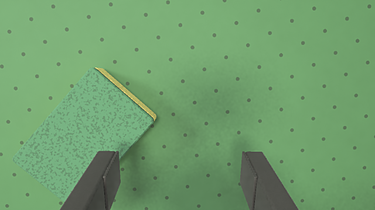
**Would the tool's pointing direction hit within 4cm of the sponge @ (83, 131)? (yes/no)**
No.

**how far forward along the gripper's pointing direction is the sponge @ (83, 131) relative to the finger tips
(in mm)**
~40mm.

